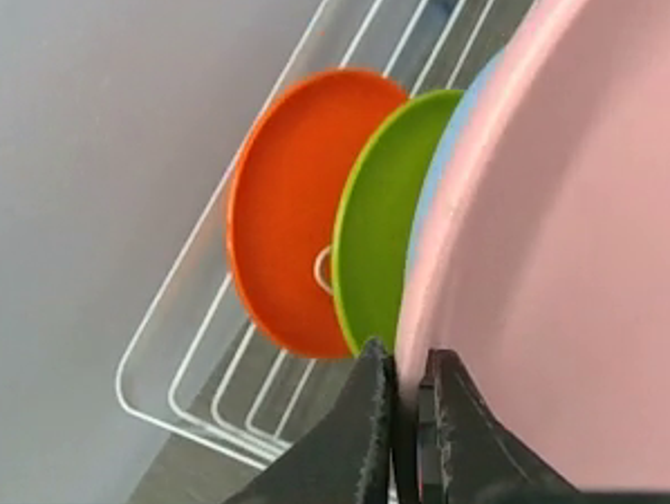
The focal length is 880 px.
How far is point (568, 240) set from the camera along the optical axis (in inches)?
6.27

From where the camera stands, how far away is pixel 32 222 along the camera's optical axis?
438 millimetres

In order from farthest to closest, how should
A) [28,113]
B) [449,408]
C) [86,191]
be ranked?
1. [86,191]
2. [28,113]
3. [449,408]

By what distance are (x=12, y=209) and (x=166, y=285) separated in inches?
4.31

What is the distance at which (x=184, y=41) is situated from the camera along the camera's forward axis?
1.525ft

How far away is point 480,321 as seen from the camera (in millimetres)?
153

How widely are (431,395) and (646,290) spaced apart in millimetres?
76

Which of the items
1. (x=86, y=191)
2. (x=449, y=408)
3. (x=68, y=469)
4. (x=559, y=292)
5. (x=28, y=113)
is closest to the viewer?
(x=449, y=408)

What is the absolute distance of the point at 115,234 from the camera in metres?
0.48

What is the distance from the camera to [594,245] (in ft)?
0.53

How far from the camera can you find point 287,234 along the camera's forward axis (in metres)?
0.43

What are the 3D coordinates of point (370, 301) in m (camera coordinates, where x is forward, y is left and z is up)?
(0.393, -0.017, -0.022)

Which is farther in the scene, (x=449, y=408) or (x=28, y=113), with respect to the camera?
(x=28, y=113)

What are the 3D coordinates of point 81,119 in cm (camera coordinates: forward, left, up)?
(43.7, 12.0, 6.3)

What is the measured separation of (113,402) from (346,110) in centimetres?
21.6

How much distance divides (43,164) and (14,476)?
0.17 metres

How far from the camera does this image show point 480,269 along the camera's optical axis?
147 millimetres

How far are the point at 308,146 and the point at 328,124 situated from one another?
16 millimetres

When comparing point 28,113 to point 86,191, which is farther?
point 86,191

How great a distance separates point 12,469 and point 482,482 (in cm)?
44.2

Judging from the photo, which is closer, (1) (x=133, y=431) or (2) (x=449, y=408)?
(2) (x=449, y=408)

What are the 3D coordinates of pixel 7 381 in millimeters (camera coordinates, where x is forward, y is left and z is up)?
(459, 162, -65)

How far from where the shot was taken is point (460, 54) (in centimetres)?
56.6
